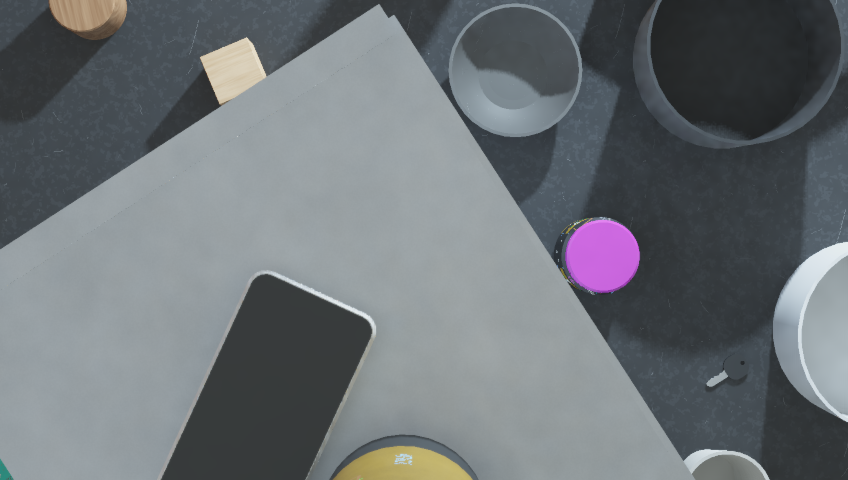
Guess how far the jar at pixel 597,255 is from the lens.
117 centimetres.
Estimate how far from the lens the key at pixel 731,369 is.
127 centimetres.
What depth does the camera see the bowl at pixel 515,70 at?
127 centimetres.
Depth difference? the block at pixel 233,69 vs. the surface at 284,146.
51 centimetres.
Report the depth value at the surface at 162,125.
127 centimetres.
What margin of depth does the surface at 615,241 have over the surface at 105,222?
46 centimetres.
